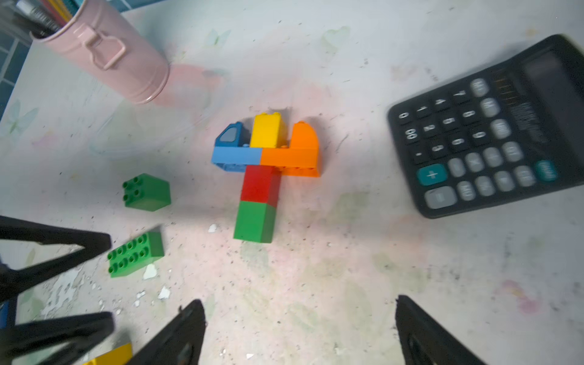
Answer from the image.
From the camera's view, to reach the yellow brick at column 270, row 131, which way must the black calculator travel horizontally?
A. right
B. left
B. left
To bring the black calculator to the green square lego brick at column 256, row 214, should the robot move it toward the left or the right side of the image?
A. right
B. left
B. left
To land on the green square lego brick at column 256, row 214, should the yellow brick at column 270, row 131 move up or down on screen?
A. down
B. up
A. down
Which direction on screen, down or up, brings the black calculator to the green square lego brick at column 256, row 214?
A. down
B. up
A. down
